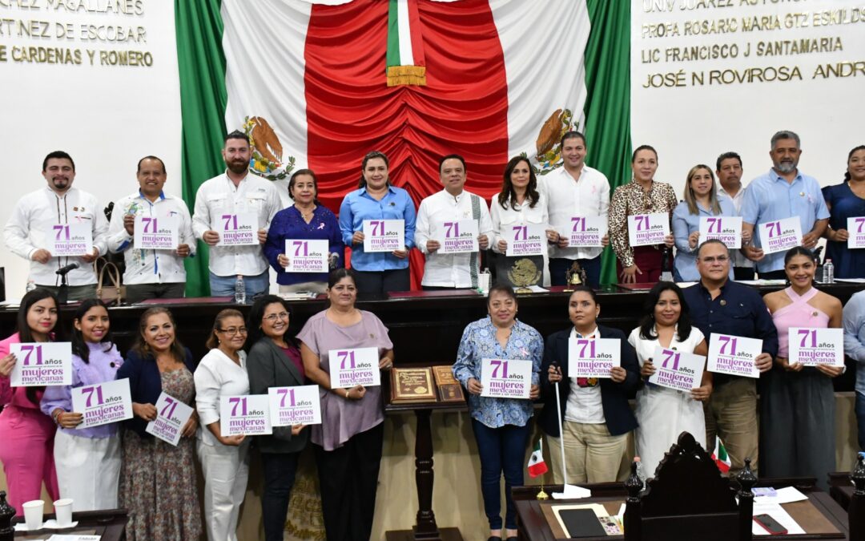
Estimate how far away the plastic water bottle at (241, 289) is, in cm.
481.6
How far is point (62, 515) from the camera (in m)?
2.81
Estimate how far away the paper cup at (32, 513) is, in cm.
277.1
